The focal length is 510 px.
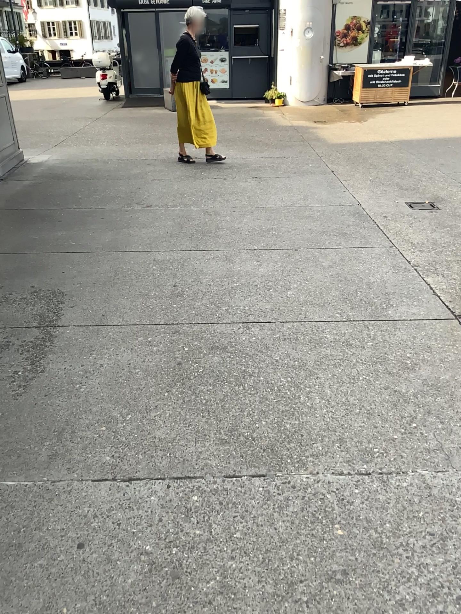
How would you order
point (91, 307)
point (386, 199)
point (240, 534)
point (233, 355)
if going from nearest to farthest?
point (240, 534) → point (233, 355) → point (91, 307) → point (386, 199)

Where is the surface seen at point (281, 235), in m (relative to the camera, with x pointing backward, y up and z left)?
(-4.11, 0.52, -0.41)

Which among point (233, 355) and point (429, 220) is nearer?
point (233, 355)

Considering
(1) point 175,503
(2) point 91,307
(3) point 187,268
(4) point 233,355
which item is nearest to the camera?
(1) point 175,503

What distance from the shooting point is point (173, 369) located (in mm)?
2443

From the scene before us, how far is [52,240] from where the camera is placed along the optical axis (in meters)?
4.10

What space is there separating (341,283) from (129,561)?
2195 mm

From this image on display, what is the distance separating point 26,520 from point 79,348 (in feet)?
3.51

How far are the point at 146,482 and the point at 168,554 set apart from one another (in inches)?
12.1

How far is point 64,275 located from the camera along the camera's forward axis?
3.46 m

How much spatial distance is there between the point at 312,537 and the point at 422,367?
113 cm

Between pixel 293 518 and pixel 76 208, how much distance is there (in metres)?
3.88

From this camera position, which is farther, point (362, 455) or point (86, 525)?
point (362, 455)

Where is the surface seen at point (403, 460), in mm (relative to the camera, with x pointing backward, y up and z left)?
(-1876, -589, -638)

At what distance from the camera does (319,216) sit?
4.53 meters

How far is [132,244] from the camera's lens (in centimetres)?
395

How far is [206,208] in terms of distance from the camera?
15.6 ft

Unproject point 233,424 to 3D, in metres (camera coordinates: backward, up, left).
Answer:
(-2.09, -0.51, -0.01)

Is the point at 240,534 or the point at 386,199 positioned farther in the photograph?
the point at 386,199

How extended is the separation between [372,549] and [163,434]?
0.88m

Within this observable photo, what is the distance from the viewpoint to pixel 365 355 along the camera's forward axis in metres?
2.52

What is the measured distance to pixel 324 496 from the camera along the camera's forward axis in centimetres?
174

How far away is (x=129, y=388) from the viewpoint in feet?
7.59
